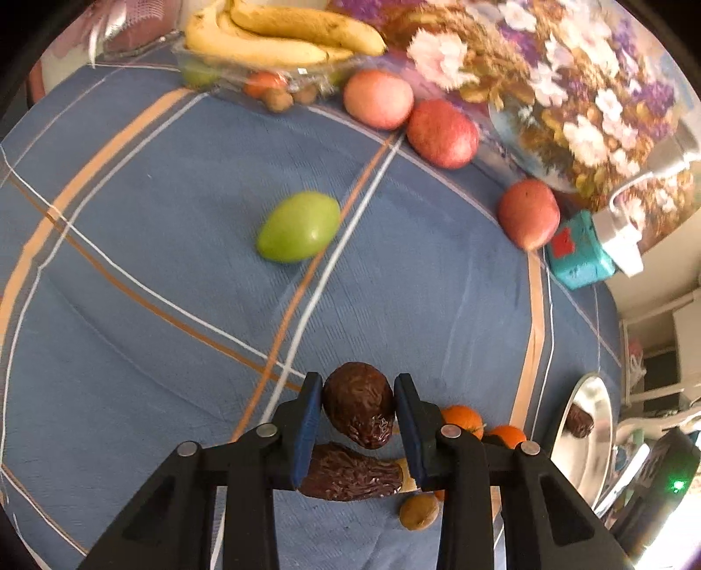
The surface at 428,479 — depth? 2.5 inches
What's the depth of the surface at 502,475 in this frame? 2.4 inches
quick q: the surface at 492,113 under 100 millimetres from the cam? no
